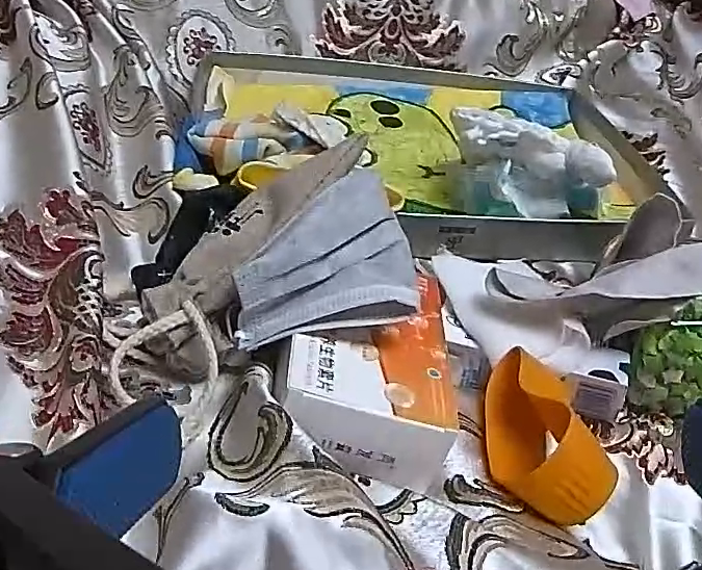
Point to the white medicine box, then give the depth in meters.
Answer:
(364, 412), 0.313 meters

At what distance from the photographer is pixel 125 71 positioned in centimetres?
56.1

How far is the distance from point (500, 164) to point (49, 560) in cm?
45.2

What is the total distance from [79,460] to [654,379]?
1.191ft

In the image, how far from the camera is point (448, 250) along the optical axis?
18.99 inches

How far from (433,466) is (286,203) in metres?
0.137

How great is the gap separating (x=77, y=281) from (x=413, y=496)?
176mm

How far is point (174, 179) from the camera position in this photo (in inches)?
17.95

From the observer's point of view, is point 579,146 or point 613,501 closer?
point 613,501

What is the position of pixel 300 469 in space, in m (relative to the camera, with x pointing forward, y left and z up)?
(0.286, 0.020, -0.069)

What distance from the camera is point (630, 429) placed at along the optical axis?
1.266 ft

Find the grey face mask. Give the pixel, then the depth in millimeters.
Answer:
(317, 266), 351 millimeters

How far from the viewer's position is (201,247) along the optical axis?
356mm

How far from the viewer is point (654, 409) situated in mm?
418

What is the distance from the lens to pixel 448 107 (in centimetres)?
67.0

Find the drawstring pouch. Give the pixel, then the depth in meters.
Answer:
[215, 255], 0.351 meters

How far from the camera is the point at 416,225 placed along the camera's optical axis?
1.536 ft

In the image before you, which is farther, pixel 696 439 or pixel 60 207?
pixel 60 207

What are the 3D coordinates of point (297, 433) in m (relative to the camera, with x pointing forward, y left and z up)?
(0.296, 0.021, -0.057)

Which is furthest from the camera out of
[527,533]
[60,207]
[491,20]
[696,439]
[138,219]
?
[491,20]
